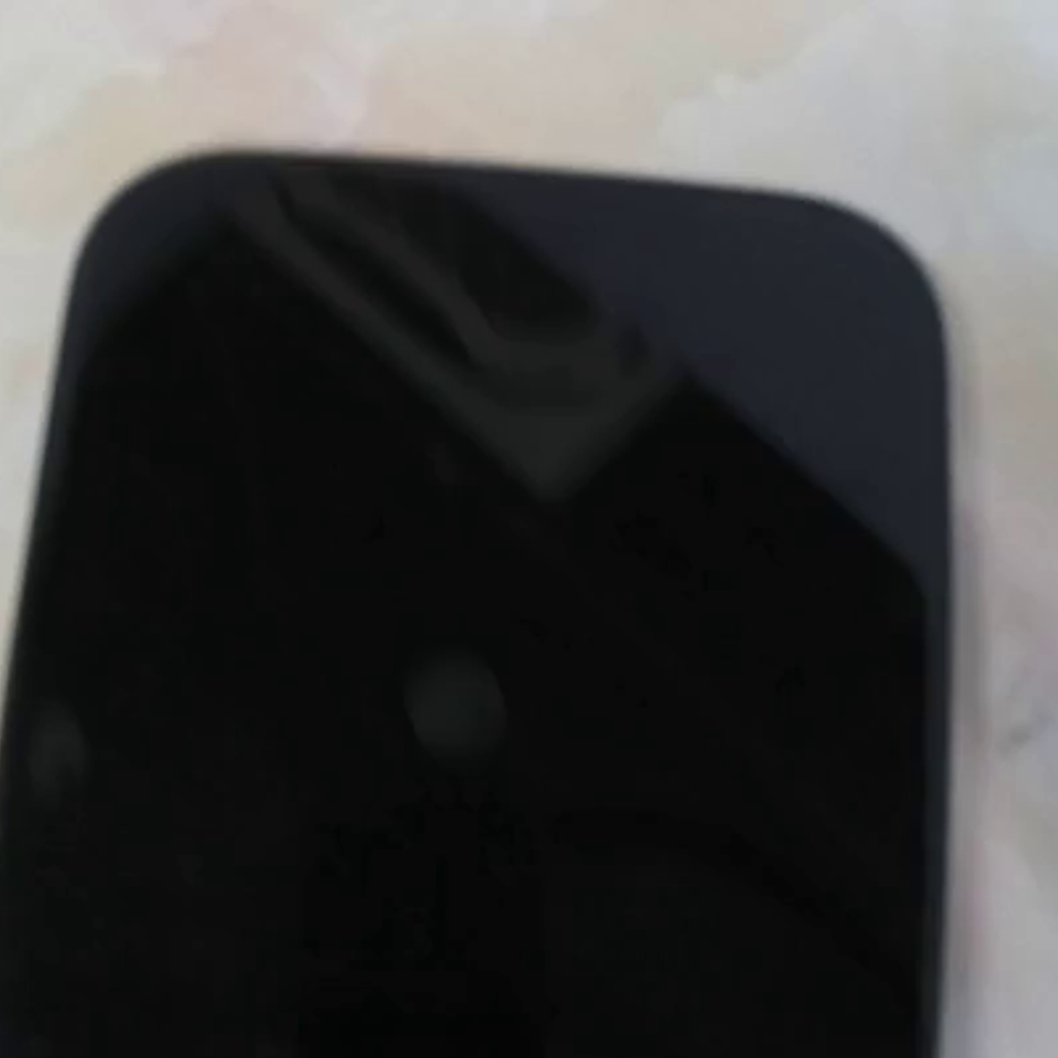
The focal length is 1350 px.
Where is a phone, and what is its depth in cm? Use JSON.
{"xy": [465, 871], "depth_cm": 9.7}
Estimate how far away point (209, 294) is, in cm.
10.9
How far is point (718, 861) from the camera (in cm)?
9.8
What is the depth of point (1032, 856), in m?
0.104
